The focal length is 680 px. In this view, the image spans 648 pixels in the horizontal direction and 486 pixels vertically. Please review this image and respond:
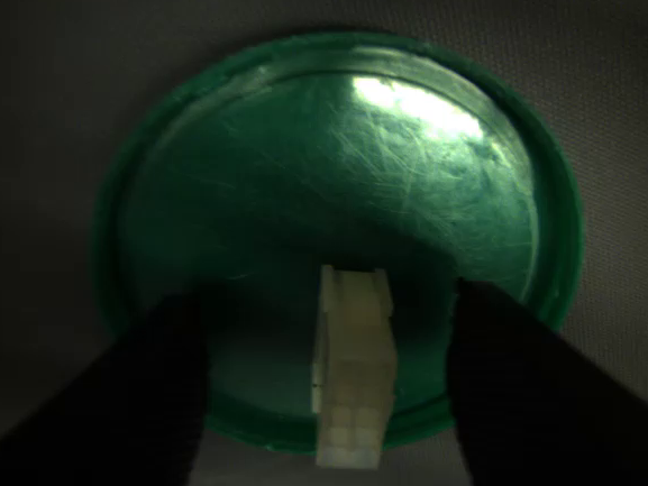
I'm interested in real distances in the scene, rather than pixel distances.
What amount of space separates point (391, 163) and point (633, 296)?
0.194 ft

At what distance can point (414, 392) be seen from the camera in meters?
0.14

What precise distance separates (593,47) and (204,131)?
0.07m

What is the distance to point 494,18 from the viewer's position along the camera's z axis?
0.11 m

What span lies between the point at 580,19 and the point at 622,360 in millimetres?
73

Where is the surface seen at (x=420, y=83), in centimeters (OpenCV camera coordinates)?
(1.7, -2.7, 11.7)

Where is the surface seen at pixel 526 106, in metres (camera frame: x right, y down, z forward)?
(0.034, -0.023, 0.117)

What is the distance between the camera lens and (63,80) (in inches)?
4.41

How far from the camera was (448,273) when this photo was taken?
132 millimetres

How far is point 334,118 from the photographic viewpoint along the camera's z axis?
117mm

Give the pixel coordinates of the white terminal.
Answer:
(354,358)

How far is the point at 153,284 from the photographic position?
0.13 metres

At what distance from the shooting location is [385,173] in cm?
12.2

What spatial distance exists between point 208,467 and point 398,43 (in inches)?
4.04

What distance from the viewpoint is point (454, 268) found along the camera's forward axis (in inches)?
5.19
